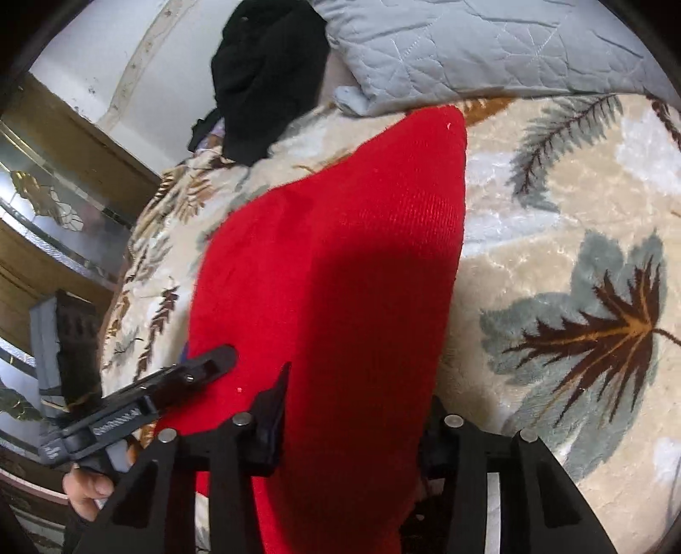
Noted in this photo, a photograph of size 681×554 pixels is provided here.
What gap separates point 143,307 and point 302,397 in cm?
44.0

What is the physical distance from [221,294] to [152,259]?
0.418 m

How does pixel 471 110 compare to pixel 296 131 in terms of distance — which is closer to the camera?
pixel 471 110

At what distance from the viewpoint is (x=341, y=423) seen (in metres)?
0.072

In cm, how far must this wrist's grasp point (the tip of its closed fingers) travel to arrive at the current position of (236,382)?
7.3

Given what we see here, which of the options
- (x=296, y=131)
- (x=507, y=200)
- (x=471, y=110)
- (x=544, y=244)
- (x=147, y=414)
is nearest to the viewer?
(x=147, y=414)

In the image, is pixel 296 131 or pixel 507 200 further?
pixel 296 131

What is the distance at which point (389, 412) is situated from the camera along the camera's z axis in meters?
0.072

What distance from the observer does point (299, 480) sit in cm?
7.1

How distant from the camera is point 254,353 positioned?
0.149 metres

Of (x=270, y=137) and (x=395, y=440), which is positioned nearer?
(x=395, y=440)

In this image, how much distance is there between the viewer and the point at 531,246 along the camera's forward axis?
126mm

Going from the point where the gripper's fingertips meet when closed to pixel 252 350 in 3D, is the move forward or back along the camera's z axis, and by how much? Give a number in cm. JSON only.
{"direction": "forward", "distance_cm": 2.1}

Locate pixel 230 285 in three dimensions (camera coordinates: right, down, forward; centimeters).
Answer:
(-8.0, -1.0, 17.1)

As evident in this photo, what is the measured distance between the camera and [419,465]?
7.2 centimetres

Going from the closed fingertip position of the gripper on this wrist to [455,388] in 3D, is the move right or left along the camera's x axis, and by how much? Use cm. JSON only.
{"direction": "right", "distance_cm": 5.6}

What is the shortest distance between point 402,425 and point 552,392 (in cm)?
8.9

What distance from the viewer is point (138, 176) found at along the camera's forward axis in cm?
82.9

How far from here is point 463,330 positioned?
0.132 meters

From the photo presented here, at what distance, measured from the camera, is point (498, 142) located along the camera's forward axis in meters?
0.163

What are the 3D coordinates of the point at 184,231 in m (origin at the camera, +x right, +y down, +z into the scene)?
(-0.295, -0.124, 0.402)

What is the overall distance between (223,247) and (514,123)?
27.8 cm

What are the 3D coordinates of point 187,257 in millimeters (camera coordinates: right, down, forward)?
(-242, -64, 345)

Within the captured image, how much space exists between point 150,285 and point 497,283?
1.608 feet

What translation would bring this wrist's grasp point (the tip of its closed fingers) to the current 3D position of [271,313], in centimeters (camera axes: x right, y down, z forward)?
(-4.4, -2.8, 2.0)

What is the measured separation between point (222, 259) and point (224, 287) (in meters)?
0.027

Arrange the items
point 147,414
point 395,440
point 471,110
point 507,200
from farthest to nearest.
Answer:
point 471,110
point 507,200
point 147,414
point 395,440
